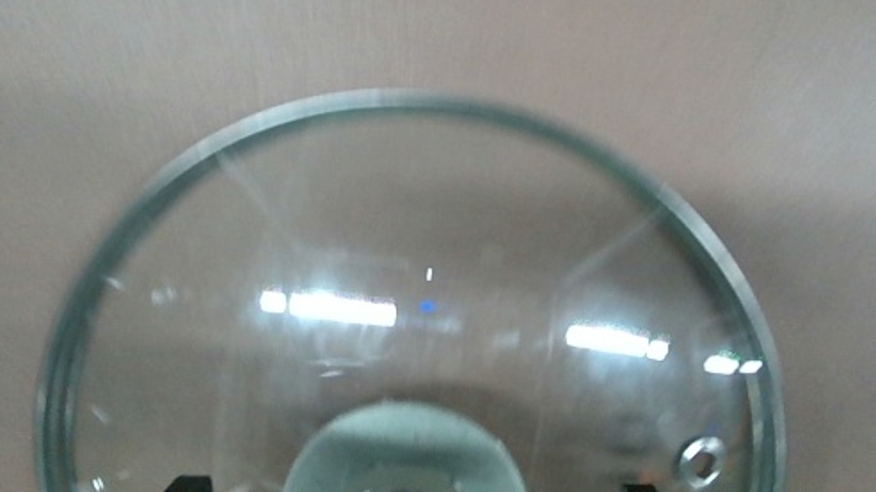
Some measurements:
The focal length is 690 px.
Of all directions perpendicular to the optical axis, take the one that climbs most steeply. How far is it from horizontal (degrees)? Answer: 10
